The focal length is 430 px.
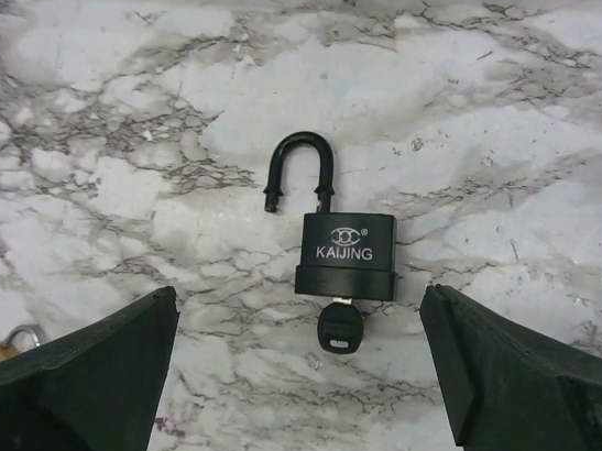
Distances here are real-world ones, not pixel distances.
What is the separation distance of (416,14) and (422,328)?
191 millimetres

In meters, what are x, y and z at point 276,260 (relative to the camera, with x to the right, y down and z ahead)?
(-0.015, 0.022, 0.274)

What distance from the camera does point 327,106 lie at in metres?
0.28

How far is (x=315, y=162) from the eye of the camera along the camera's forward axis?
0.899ft

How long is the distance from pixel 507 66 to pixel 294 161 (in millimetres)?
139

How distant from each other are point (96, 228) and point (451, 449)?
0.27 m

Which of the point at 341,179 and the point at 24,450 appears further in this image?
the point at 341,179

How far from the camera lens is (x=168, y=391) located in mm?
285

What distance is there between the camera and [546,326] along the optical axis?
22.8 centimetres

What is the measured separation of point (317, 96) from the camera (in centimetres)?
27.8

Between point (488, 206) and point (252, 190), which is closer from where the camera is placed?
point (488, 206)

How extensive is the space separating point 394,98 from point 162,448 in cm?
27.1

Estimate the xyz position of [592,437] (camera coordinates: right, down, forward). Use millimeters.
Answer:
(41, 30, 57)

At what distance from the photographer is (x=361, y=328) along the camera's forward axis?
23.6cm

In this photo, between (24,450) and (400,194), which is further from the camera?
(400,194)

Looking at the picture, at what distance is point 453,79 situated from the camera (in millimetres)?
256

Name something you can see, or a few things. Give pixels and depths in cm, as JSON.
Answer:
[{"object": "key", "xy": [340, 328], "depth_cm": 24.0}, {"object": "black padlock", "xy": [346, 254], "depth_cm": 23.5}, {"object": "counter", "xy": [536, 139], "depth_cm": 24.0}]

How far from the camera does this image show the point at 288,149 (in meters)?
0.28
